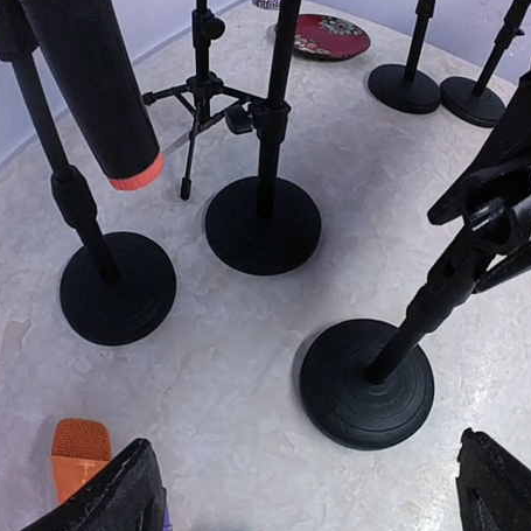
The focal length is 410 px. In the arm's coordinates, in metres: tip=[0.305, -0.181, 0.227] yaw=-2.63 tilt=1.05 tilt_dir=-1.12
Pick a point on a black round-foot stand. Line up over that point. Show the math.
Black round-foot stand: at (110, 314)
Spot straight below the gripper: (278, 488)
Error right in the image ≈ -0.145 m
Error up in the image ≈ 0.131 m
Image right, in the arm's axes = (cos(yaw), sin(yaw)) = (cos(-2.63), sin(-2.63)) = (-0.872, -0.490)
Image up, in the arm's axes = (-sin(yaw), cos(yaw)) = (0.490, -0.872)
Move = error right * image right + error up * image up = -0.145 * (-0.872, -0.490) + 0.131 * (0.490, -0.872) = (0.191, -0.043) m
Goal = tip + move = (0.305, -0.181) + (0.191, -0.043) = (0.496, -0.224) m
Distance to move = sqrt(0.191^2 + (-0.043)^2) = 0.196 m
Lined up before the move (within 0.02 m)? 0.196 >= 0.02, so no
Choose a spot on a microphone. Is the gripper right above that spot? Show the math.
Microphone: at (68, 9)
Spot straight below the gripper: (278, 488)
Error right in the image ≈ -0.093 m
Error up in the image ≈ 0.133 m
Image right, in the arm's axes = (cos(yaw), sin(yaw)) = (cos(-2.63), sin(-2.63)) = (-0.872, -0.490)
Image up, in the arm's axes = (-sin(yaw), cos(yaw)) = (0.490, -0.872)
Move = error right * image right + error up * image up = -0.093 * (-0.872, -0.490) + 0.133 * (0.490, -0.872) = (0.146, -0.070) m
Goal = tip + move = (0.305, -0.181) + (0.146, -0.070) = (0.451, -0.251) m
Distance to move = sqrt(0.146^2 + (-0.070)^2) = 0.162 m
Lined up (within 0.02 m)? 0.162 >= 0.02, so no
